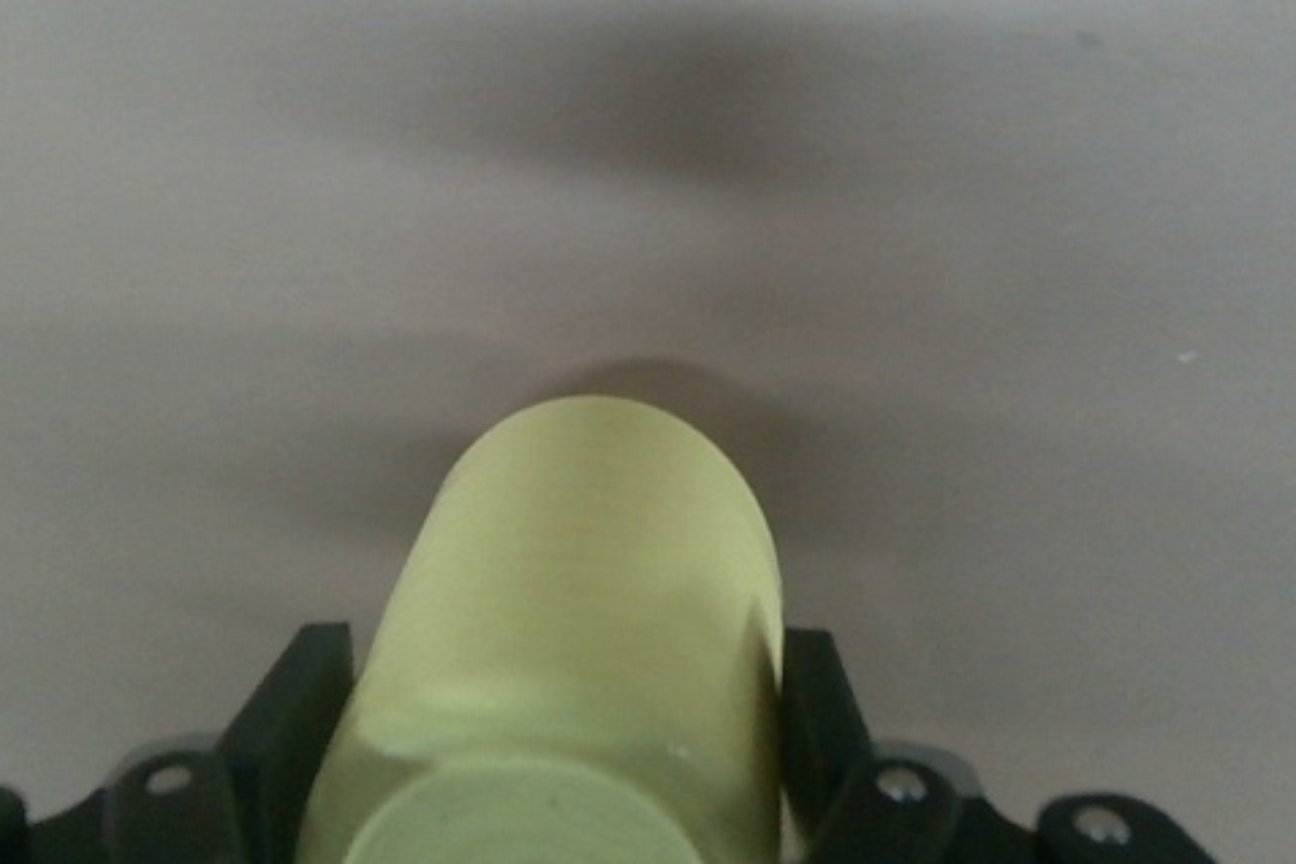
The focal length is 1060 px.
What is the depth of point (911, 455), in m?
0.229
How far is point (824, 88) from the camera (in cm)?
21.1
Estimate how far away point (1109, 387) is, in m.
0.222
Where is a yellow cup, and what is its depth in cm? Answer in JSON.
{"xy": [547, 772], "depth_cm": 10.5}
